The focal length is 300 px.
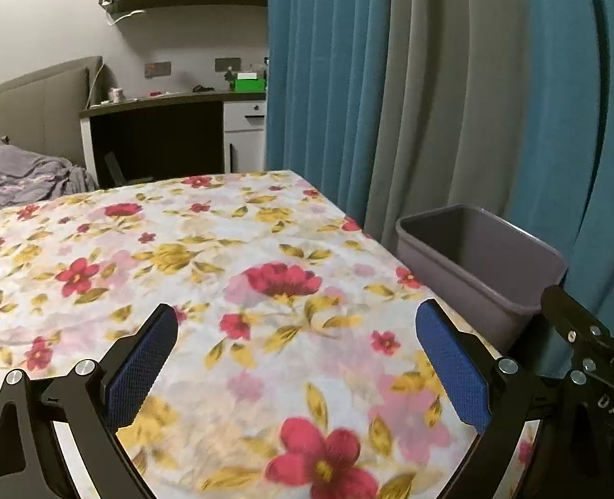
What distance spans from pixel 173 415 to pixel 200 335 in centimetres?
8.9

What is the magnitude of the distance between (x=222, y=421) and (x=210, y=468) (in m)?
0.042

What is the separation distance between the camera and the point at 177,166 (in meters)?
1.465

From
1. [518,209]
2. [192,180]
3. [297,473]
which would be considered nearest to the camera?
[297,473]

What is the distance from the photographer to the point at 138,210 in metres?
0.472

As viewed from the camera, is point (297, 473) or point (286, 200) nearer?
point (297, 473)

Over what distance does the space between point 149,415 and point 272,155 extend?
129.3 cm

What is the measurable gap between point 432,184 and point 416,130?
114mm

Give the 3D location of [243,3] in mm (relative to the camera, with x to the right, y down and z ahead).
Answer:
(-395, -1550, 1349)

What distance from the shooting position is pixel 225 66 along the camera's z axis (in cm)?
159.9

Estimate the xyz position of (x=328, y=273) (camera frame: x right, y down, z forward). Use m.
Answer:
(0.027, 0.030, 0.361)

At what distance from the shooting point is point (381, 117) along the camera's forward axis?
57.2 cm

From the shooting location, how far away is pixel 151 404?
0.186 metres

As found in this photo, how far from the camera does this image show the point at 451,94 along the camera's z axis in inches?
17.52

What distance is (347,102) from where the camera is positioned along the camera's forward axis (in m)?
0.697

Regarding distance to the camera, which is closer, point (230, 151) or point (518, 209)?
point (518, 209)

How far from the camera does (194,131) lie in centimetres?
135.9

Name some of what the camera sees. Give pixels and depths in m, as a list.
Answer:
- flowered cloth (204, 265): 0.352 m
- bin (480, 265): 0.494 m
